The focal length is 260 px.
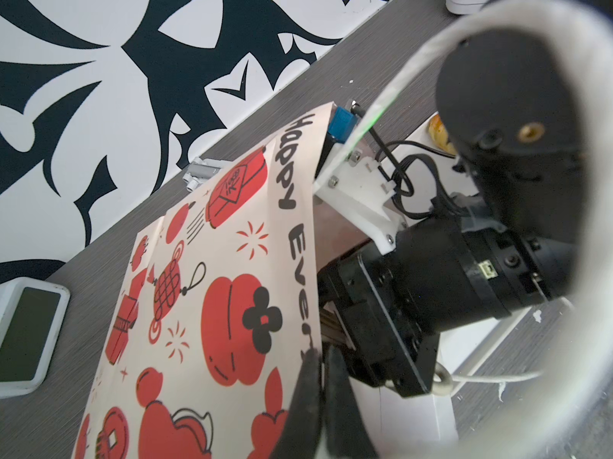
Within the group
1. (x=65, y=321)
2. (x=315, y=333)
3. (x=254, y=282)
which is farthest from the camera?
(x=65, y=321)

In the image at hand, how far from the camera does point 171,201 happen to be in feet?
1.520

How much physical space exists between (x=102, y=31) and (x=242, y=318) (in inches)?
17.38

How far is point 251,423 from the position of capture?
4.22 inches

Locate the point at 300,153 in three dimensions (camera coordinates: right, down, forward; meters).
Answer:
(-0.003, -0.035, 0.126)

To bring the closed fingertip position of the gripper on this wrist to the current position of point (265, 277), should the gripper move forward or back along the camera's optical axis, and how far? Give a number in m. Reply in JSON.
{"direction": "forward", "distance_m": 0.026}

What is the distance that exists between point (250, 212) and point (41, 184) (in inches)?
18.46

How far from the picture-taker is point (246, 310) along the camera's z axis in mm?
124

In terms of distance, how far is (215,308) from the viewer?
141mm

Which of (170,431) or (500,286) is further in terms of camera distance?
(170,431)

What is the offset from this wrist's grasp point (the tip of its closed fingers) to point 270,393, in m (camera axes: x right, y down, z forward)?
(-0.019, 0.013, 0.008)

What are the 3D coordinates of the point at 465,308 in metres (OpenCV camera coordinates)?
(0.074, 0.034, 0.117)

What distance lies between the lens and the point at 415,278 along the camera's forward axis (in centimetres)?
12.6

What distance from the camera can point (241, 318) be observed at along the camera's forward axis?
0.125 metres

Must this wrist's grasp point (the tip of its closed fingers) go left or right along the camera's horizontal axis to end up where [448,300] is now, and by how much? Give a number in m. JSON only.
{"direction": "right", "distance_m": 0.063}

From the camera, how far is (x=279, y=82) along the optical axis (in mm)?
528

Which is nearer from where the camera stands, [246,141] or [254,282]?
[254,282]

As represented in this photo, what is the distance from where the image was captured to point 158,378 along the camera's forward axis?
159 millimetres

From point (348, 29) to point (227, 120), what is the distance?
325 mm

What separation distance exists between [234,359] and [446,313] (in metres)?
0.102

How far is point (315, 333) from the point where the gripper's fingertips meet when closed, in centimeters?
1.2

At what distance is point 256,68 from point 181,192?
0.261m

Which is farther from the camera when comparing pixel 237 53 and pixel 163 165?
pixel 163 165

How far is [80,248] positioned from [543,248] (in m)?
0.661

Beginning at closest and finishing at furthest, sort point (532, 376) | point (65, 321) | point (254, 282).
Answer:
point (254, 282) → point (532, 376) → point (65, 321)

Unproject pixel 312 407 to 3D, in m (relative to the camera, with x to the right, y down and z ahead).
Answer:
(0.002, 0.044, 0.069)

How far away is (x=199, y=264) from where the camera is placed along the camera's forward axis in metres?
0.167
